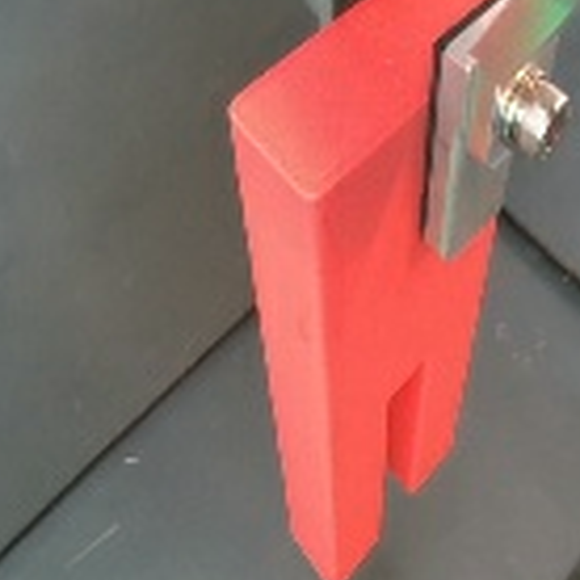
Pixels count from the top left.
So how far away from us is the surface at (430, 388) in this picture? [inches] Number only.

8.5

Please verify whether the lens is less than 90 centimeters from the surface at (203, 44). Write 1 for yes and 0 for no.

1

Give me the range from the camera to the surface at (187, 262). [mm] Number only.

380

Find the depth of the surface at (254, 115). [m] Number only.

0.135

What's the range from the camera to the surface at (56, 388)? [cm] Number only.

35.1

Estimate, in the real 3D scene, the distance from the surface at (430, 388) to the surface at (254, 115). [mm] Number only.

109

